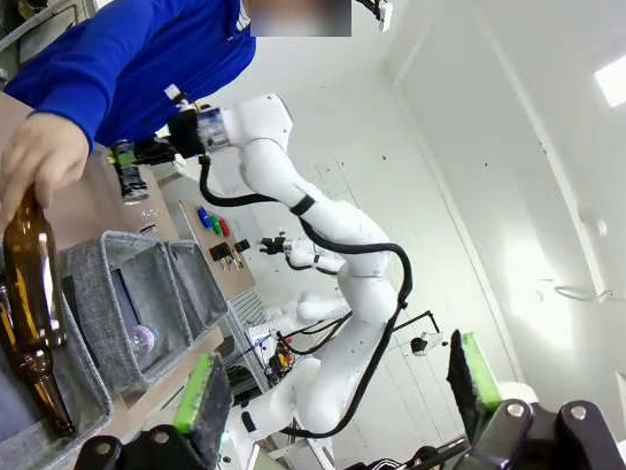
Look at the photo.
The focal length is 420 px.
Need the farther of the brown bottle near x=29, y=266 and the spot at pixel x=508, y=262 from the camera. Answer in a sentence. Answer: I'd go with the spot at pixel x=508, y=262.
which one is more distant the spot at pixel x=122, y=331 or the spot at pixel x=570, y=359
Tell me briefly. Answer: The spot at pixel x=570, y=359.
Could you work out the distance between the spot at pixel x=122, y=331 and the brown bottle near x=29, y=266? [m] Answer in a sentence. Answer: The distance is about 0.21 m.
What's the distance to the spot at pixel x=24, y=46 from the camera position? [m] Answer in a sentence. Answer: The depth is 2.00 m.
